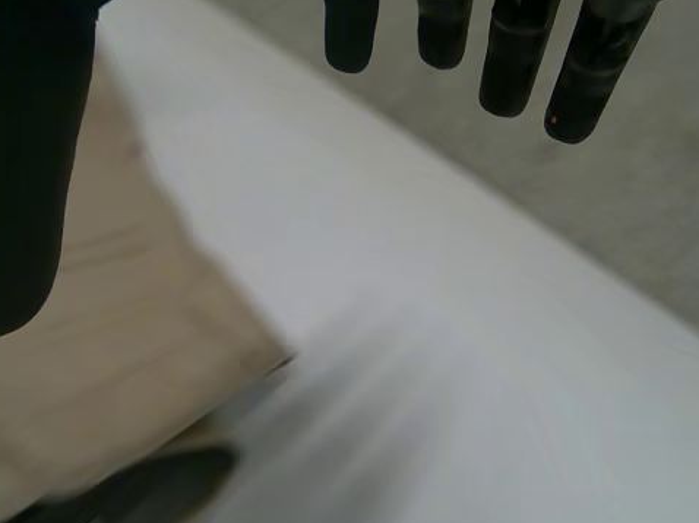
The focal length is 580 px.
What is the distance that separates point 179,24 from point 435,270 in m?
0.480

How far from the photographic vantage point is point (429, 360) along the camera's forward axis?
1.528ft

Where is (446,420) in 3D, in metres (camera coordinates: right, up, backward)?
(0.071, -0.117, -0.424)

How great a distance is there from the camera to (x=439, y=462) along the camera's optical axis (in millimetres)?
394

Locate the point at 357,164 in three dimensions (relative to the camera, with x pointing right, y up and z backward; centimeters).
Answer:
(0.8, 10.8, -64.3)

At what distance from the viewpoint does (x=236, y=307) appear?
1.453 ft

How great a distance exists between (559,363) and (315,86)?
448 mm

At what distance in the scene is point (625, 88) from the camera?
0.599 meters

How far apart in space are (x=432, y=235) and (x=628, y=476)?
10.76 inches

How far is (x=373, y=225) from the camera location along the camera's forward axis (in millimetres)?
569

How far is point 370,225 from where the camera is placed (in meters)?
0.568

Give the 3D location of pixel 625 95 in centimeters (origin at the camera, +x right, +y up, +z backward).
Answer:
(28.3, 17.1, -60.2)

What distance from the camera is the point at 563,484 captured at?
41.6 centimetres

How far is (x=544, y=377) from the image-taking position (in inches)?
19.38

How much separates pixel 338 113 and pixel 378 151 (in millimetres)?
80

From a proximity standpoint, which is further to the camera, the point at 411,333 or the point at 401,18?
the point at 401,18

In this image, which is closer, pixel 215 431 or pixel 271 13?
pixel 215 431

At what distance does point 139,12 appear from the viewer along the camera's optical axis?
2.408 feet

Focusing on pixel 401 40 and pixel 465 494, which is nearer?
pixel 465 494

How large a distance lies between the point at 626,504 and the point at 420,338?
19.2 cm

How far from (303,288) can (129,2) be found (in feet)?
1.660
